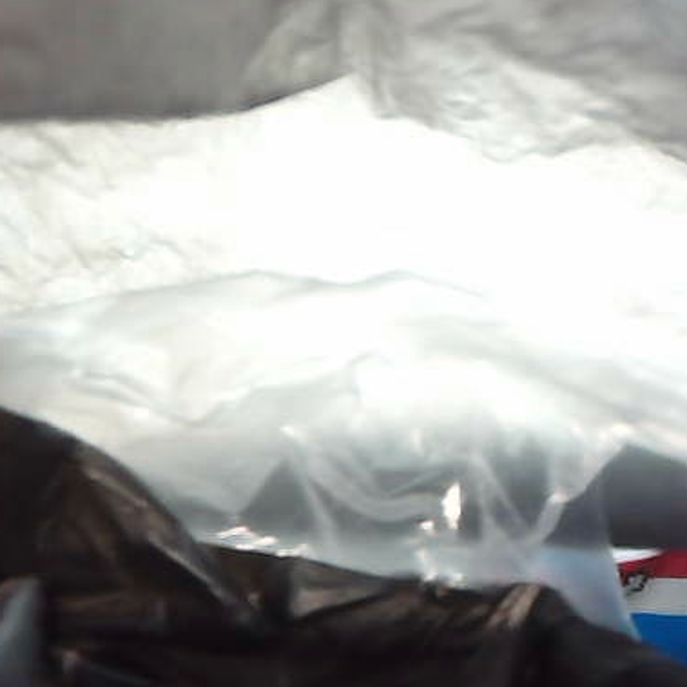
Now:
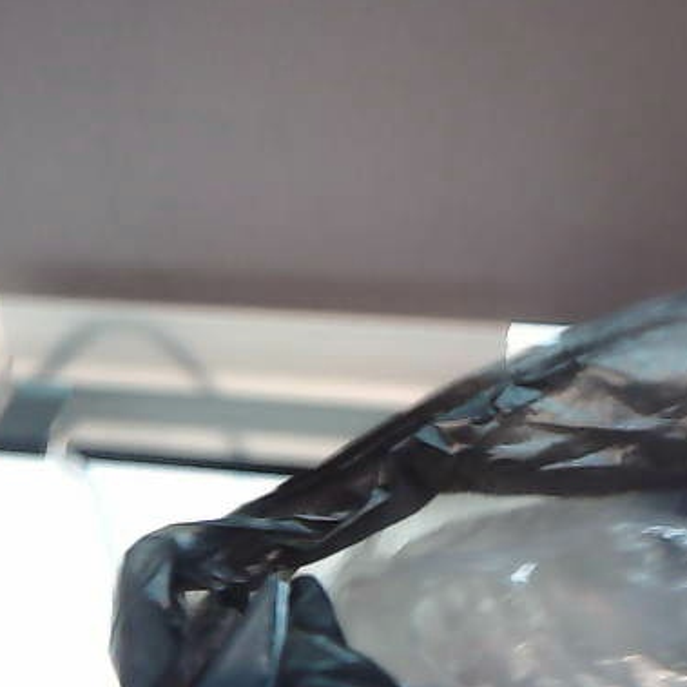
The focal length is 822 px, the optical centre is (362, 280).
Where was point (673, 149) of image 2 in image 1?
out of view
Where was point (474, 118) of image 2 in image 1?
out of view
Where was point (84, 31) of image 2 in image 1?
out of view
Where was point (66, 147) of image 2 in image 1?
out of view
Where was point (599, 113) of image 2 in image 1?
out of view
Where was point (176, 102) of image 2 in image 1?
out of view
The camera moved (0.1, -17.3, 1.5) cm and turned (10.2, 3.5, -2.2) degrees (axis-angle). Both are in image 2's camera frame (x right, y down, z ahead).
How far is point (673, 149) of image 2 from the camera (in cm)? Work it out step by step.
Match in image 1: out of view, so can't triangulate
Depth: about 46.8 cm
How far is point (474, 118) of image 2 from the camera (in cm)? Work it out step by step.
Match in image 1: out of view, so can't triangulate
Depth: about 47.5 cm
